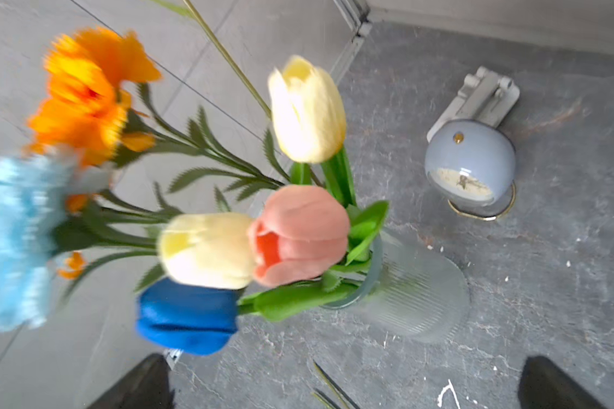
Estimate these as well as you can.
Q1. Which direction, left or right, in the image should the pink tulip at (300, 230) be carried to place it onto the blue tulip at (187, 316)?
A1. left

Q2. Rotate this image 180 degrees: would the pink tulip at (300, 230) then appear higher than the blue tulip at (187, 316)?
A2. no

Q3. If this image were rotated a full 360 degrees, on which side of the pink tulip at (300, 230) would the blue tulip at (187, 316) be, right or left?
A3. left

Q4. If the image is covered over from the bottom upward, is the pink tulip at (300, 230) hidden before the blue tulip at (187, 316)?
A4. no

